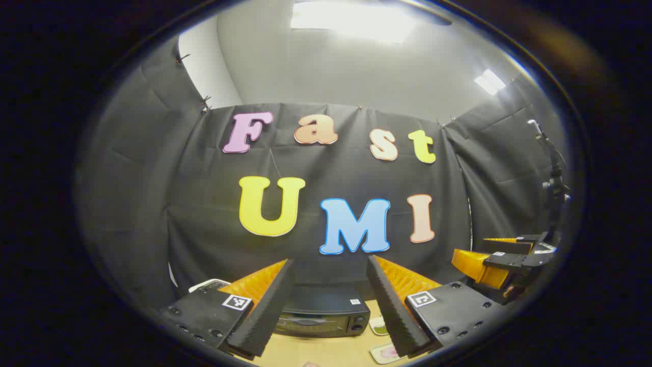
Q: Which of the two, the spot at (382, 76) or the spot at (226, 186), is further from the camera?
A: the spot at (382, 76)
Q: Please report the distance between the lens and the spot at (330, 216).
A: 0.790 meters
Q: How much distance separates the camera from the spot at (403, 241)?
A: 0.772 meters
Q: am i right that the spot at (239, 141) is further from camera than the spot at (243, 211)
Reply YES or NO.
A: YES
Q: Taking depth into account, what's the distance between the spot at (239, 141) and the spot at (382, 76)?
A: 2.075 meters
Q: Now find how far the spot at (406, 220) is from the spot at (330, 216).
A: 0.427 meters
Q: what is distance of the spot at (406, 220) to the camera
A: 0.807 meters
